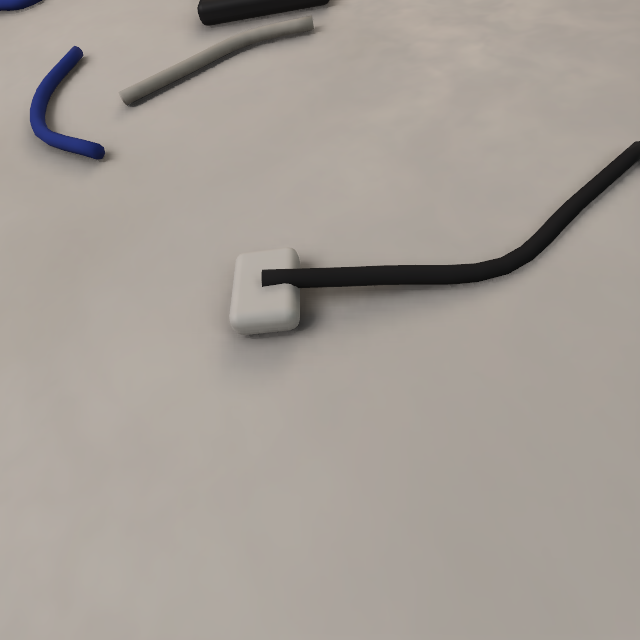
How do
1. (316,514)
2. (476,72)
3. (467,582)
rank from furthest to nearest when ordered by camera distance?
(476,72) > (316,514) > (467,582)

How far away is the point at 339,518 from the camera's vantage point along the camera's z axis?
0.564 feet

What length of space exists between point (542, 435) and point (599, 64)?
300 mm

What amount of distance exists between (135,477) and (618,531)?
18.8 cm

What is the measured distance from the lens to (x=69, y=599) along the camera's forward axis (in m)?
0.169

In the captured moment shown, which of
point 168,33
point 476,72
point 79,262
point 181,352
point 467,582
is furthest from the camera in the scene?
point 168,33

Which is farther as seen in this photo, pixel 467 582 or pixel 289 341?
pixel 289 341

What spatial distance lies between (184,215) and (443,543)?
0.241m

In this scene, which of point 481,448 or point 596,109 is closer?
point 481,448

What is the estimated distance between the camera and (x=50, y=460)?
0.204m

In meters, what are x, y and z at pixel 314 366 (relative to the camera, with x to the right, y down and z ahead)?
(-0.003, 0.022, 0.213)

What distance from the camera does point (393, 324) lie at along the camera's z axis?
0.220 m

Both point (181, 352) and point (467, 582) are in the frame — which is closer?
point (467, 582)

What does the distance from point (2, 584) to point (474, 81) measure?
40.7 cm

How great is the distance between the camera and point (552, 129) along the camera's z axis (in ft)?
0.956

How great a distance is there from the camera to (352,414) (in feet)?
0.643

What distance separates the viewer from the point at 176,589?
0.543ft

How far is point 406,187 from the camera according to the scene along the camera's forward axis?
10.98 inches

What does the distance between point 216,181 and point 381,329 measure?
0.560 ft

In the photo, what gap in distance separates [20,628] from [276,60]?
1.416ft

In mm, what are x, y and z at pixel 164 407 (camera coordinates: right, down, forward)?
(-73, 41, 212)

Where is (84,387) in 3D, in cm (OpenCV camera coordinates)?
(-11.8, 3.4, 22.5)

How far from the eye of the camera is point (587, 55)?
33.7 cm
